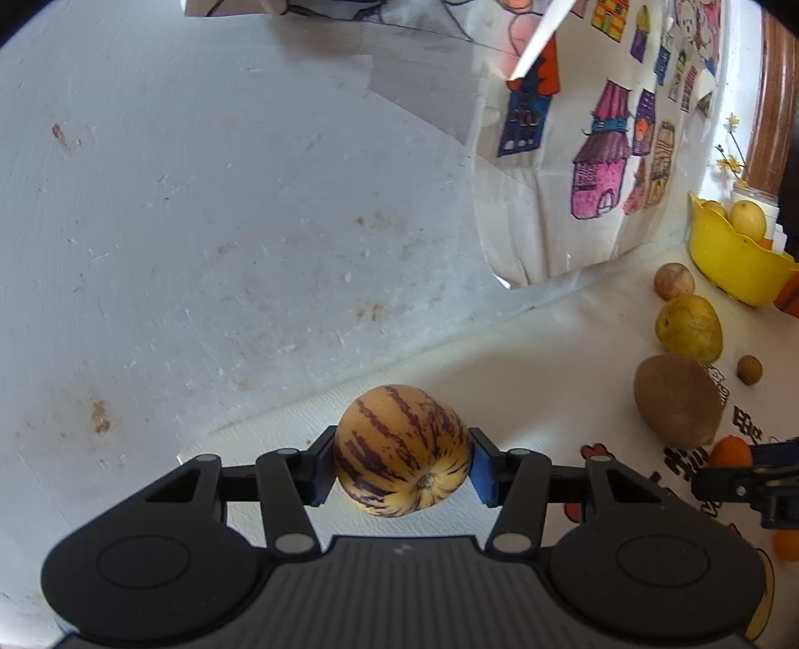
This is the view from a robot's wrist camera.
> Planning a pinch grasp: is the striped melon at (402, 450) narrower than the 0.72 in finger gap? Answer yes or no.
no
